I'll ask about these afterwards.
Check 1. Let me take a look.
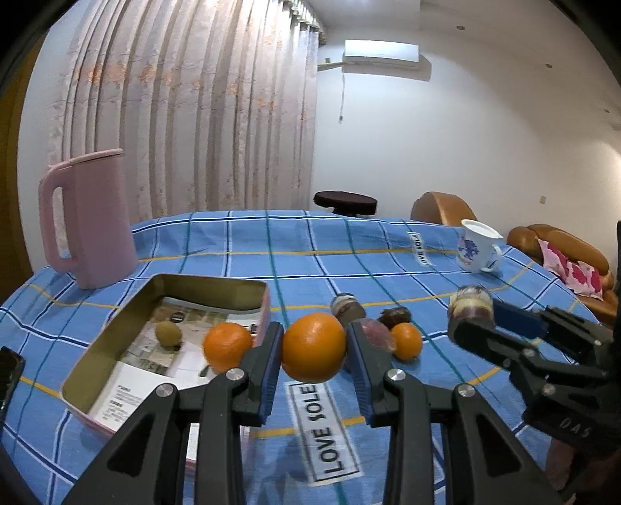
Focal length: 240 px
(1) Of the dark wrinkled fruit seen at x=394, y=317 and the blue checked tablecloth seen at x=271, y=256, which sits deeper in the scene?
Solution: blue checked tablecloth
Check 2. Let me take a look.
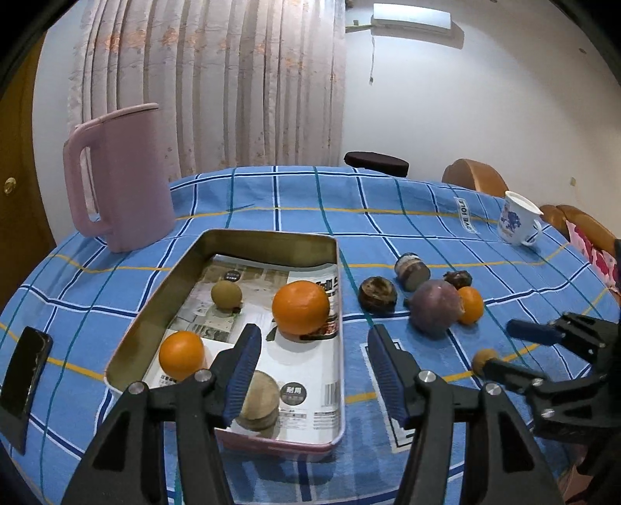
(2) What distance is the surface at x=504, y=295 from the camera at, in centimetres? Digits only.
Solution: 24.5
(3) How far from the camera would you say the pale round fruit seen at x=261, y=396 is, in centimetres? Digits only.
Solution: 12.1
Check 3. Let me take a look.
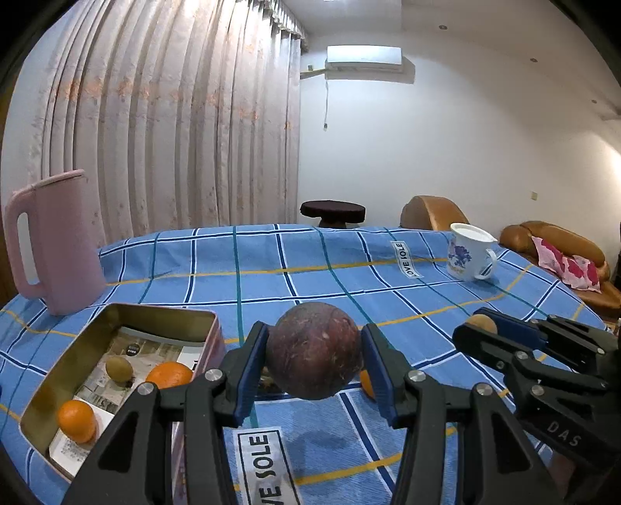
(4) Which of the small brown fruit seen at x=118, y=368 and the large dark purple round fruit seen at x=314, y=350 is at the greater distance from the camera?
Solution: small brown fruit
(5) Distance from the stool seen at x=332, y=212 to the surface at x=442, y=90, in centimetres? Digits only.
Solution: 193.6
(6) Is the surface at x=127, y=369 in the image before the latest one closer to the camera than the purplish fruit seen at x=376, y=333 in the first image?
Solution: yes
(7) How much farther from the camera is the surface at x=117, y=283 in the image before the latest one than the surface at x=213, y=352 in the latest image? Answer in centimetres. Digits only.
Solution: 4.0
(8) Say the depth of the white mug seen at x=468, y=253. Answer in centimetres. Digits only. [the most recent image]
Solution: 38.5
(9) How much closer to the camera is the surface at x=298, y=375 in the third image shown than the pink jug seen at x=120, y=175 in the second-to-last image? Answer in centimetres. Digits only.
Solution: 13.7
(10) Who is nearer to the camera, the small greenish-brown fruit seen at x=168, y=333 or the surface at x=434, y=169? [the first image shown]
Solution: small greenish-brown fruit seen at x=168, y=333
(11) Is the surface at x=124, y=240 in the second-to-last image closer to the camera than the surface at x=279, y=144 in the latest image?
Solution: yes
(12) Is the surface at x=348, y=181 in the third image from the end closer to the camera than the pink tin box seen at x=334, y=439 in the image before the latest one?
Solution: no
